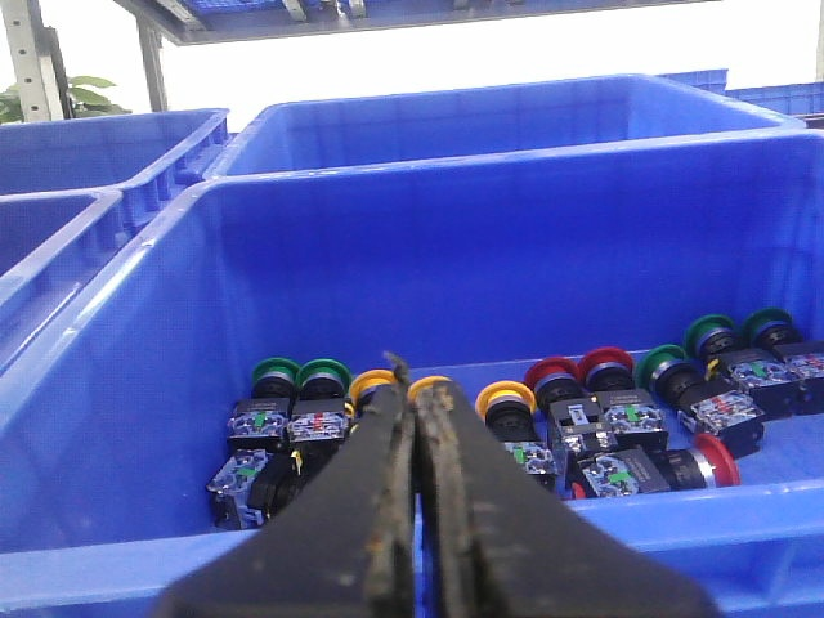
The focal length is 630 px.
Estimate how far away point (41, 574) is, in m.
0.14
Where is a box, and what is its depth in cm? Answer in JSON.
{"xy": [616, 108], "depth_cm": 72.5}
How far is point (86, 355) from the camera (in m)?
0.24
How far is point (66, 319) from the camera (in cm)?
24.6
